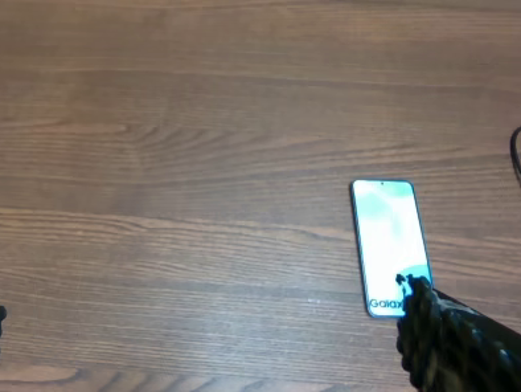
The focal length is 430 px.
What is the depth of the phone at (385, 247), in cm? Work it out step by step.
Actual span ~ 7.6 cm
Endpoints: (360, 251), (424, 242)
Span in the image = sqrt((424 - 360)**2 + (251 - 242)**2) = 65 px
Depth = focal length * actual span / span in the image = 430 * 7.6 / 65 = 50.3 cm
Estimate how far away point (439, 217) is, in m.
0.51
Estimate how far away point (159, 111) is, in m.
0.57
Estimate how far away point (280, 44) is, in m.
0.63
